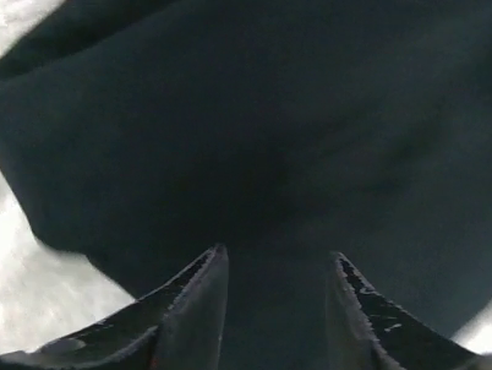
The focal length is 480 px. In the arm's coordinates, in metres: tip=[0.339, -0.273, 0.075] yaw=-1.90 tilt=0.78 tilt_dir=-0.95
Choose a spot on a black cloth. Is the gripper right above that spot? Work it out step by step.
Black cloth: at (316, 83)
Spot straight below the gripper: (219, 218)
Gap right in the image ≈ 0.039 m
Gap up in the image ≈ 0.051 m
Image right, in the arm's axes = (cos(yaw), sin(yaw)) = (cos(-1.90), sin(-1.90)) = (-0.323, -0.946)
Image up, in the arm's axes = (-sin(yaw), cos(yaw)) = (0.946, -0.323)
Move = gap right * image right + gap up * image up = 0.039 * (-0.323, -0.946) + 0.051 * (0.946, -0.323) = (0.036, -0.053) m
Target = tip + move = (0.339, -0.273) + (0.036, -0.053) = (0.375, -0.326) m
Distance to move = sqrt(0.036^2 + (-0.053)^2) = 0.064 m
Lined up (within 0.02 m)? 0.064 >= 0.02, so no
